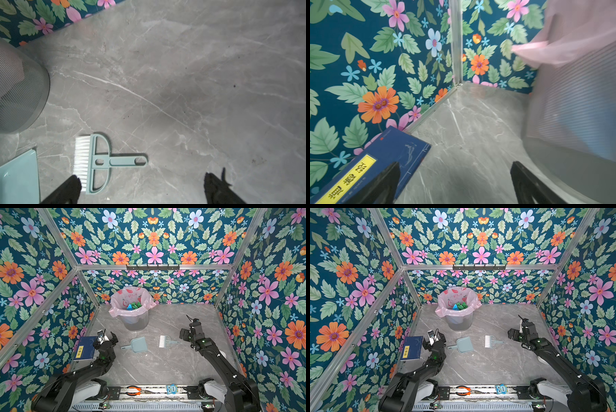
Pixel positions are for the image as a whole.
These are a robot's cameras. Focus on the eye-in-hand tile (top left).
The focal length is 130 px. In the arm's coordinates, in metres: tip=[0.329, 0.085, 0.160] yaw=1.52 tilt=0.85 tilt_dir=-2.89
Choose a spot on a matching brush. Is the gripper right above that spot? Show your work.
Matching brush: pixel (99, 162)
Where the gripper would land: (163, 166)
Offset right in the picture ≈ -0.131 m
Offset up in the picture ≈ 0.003 m
Picture right, in the arm's axes = (cos(yaw), sin(yaw)) = (cos(1.52), sin(1.52)) = (0.051, 0.999)
Picture up, in the arm's axes = (-sin(yaw), cos(yaw)) = (-0.999, 0.051)
Move = offset right * picture right + offset up * picture up = -0.131 * (0.051, 0.999) + 0.003 * (-0.999, 0.051) = (-0.010, -0.131) m
Target = tip + move = (0.329, 0.085) + (-0.010, -0.131) = (0.319, -0.046) m
Length of the move = sqrt((-0.010)^2 + (-0.131)^2) = 0.131 m
Lined up (within 0.02 m)? 0.131 >= 0.02, so no
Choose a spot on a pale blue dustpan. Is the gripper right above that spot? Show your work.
Pale blue dustpan: pixel (15, 185)
Where the gripper would land: (163, 166)
Offset right in the picture ≈ -0.359 m
Offset up in the picture ≈ -0.047 m
Picture right, in the arm's axes = (cos(yaw), sin(yaw)) = (cos(1.52), sin(1.52)) = (0.051, 0.999)
Picture up, in the arm's axes = (-sin(yaw), cos(yaw)) = (-0.999, 0.051)
Move = offset right * picture right + offset up * picture up = -0.359 * (0.051, 0.999) + (-0.047) * (-0.999, 0.051) = (0.029, -0.361) m
Target = tip + move = (0.329, 0.085) + (0.029, -0.361) = (0.358, -0.276) m
Length of the move = sqrt(0.029^2 + (-0.361)^2) = 0.362 m
Lined up (within 0.02 m)? 0.362 >= 0.02, so no
